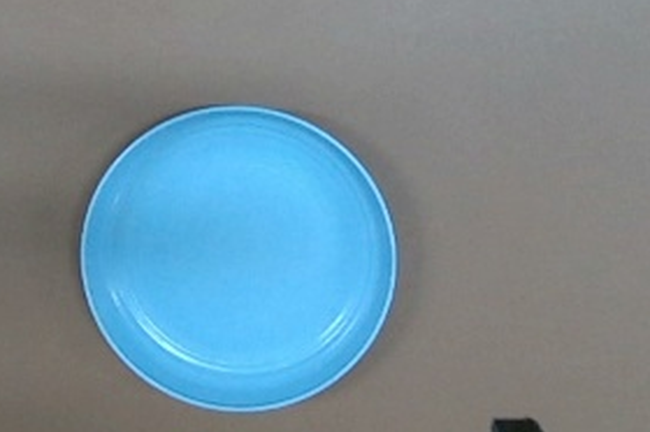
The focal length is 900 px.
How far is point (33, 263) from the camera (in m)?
0.592
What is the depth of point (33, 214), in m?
0.588
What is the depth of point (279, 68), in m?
0.570
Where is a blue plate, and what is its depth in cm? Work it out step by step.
Location: (240, 247)
Opposite edges: (82, 258), (395, 258)
Apparent span = 395 - 82 = 313 px
Physical span ≈ 19.7 cm
Depth = focal length · physical span / apparent span = 900 · 19.7 / 313 = 56.6 cm
